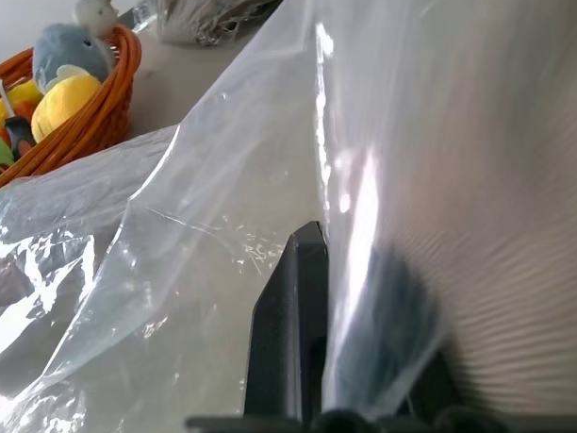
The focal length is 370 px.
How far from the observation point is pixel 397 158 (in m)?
0.102

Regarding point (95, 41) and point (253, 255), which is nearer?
point (253, 255)

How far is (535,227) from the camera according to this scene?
74 millimetres

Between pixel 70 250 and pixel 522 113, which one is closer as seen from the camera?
pixel 522 113

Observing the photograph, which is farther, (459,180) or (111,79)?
(111,79)

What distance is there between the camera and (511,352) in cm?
6.2

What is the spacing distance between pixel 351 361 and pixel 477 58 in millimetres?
94

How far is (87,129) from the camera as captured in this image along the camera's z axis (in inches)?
9.49

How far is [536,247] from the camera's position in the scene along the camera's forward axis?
0.071 metres

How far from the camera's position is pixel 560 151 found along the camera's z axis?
8.3 centimetres

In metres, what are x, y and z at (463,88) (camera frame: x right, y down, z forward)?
(0.049, -0.036, 0.103)

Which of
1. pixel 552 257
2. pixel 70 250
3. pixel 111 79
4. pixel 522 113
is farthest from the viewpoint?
pixel 111 79

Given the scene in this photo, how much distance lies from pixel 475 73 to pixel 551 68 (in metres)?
0.018

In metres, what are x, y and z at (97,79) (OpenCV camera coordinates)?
(-0.151, -0.108, 0.292)

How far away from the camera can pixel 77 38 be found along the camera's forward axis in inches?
11.72

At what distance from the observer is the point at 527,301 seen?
0.214 feet

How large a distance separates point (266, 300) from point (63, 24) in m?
0.340

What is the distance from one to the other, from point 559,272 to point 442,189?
3.1cm

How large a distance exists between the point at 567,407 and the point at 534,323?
0.013 metres

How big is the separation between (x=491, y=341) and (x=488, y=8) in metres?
0.103

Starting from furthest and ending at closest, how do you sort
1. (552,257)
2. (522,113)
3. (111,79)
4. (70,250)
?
1. (111,79)
2. (70,250)
3. (522,113)
4. (552,257)

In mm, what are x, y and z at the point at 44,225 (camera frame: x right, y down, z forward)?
(-96, 4, 146)

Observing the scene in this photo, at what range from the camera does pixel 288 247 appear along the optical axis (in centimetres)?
8.3
